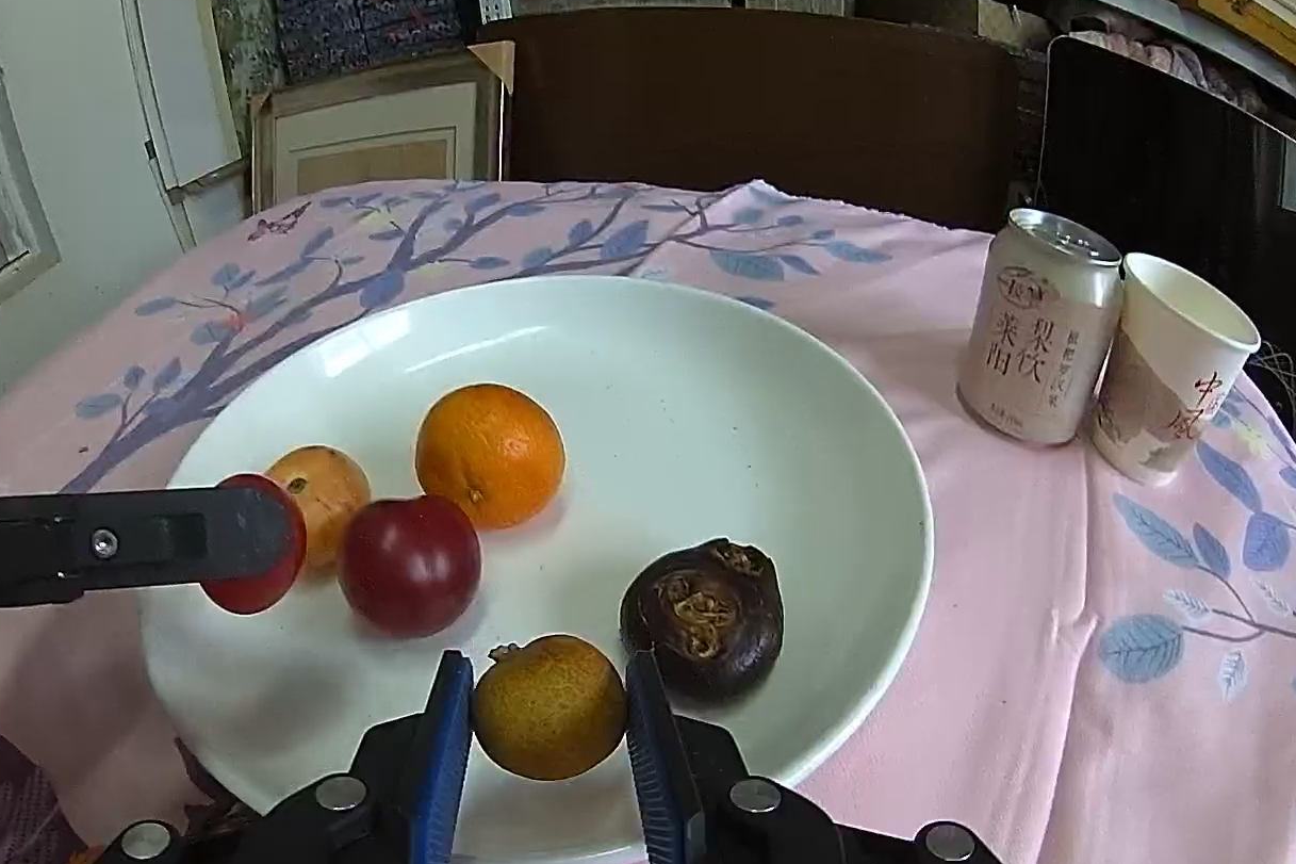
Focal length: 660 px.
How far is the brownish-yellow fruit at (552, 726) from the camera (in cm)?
12.2
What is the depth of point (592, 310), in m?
0.285
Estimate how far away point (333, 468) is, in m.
0.205
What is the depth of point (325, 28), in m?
1.099
